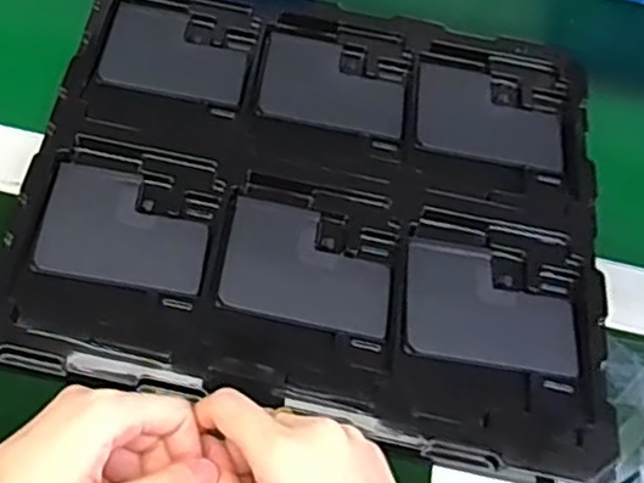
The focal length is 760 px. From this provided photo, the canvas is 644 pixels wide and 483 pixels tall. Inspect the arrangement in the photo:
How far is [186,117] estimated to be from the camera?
1.479 feet

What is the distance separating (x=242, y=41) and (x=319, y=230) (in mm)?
144

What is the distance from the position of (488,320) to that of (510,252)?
45 mm

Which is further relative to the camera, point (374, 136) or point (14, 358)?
point (374, 136)

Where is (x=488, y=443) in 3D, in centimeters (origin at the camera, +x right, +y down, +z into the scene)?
(7.9, 9.8, 39.4)

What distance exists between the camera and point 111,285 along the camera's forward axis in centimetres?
39.1

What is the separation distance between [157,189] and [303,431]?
0.555 ft

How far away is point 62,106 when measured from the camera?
17.03 inches

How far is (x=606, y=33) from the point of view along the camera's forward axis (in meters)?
0.654

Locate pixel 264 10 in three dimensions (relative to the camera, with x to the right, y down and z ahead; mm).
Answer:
(-38, -154, 499)

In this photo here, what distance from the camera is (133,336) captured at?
1.252ft

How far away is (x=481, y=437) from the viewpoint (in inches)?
15.58

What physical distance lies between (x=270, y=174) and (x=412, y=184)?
0.083 m

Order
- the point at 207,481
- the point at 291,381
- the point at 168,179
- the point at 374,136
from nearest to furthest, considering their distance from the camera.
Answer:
the point at 207,481, the point at 291,381, the point at 168,179, the point at 374,136

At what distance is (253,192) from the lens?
0.434 metres

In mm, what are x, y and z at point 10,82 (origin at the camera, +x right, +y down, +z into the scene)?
(-213, -109, 492)

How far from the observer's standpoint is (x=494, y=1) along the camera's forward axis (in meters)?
0.606

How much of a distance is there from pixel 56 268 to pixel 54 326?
0.107 ft

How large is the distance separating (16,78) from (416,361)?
1.048ft

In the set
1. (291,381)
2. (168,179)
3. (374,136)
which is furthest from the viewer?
(374,136)

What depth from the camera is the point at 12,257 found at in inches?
15.09

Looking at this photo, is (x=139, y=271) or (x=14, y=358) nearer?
(x=14, y=358)

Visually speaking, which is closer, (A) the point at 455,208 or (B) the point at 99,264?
(B) the point at 99,264
